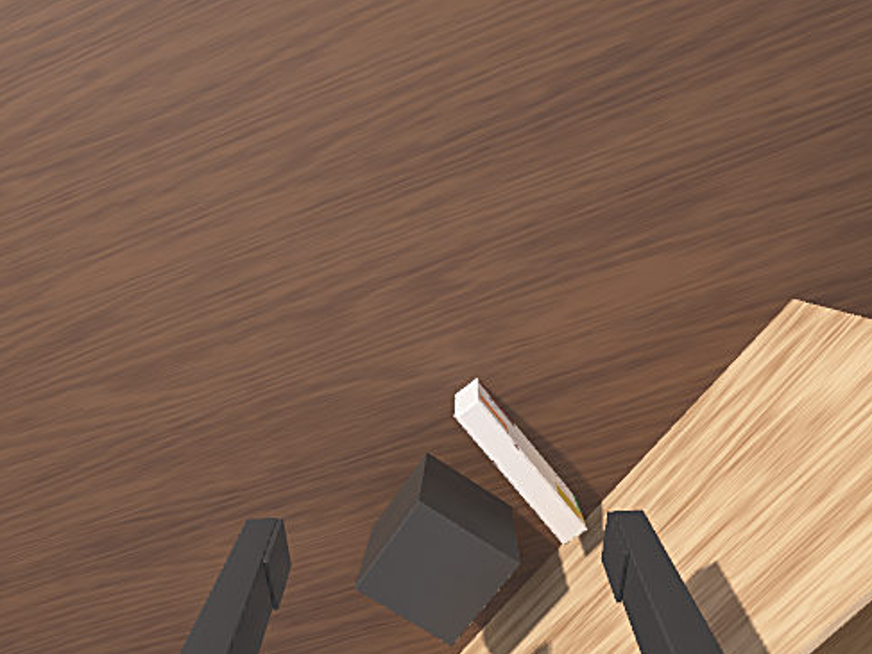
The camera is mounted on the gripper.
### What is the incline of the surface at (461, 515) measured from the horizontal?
89 degrees.

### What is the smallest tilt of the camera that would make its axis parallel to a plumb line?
11 degrees.

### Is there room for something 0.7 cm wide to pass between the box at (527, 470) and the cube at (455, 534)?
Yes.

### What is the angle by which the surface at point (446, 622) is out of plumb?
90 degrees.

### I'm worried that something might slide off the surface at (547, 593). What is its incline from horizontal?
90 degrees.

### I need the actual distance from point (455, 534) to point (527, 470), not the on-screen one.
3.4 cm.

